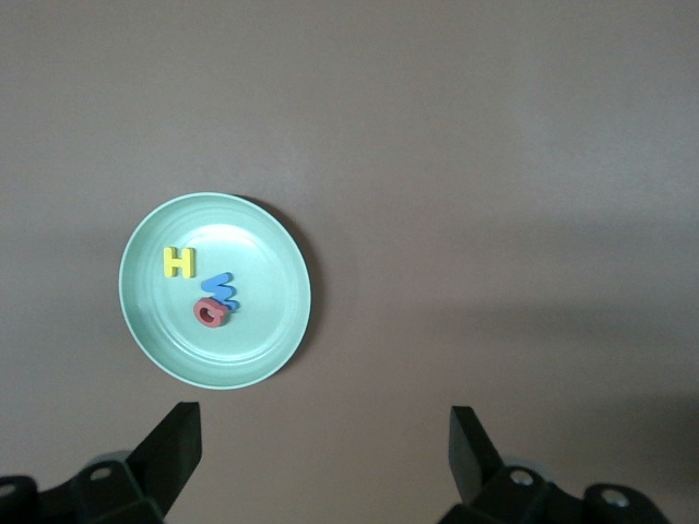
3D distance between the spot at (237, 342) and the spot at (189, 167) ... 18.7 centimetres.
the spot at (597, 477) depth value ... 42.8 centimetres.
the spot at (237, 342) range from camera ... 44.4 centimetres.
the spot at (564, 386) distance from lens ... 41.9 centimetres.
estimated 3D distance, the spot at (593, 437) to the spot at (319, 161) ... 38.9 centimetres.
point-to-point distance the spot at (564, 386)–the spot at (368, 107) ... 33.5 centimetres.
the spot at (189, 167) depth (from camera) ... 43.0 centimetres.
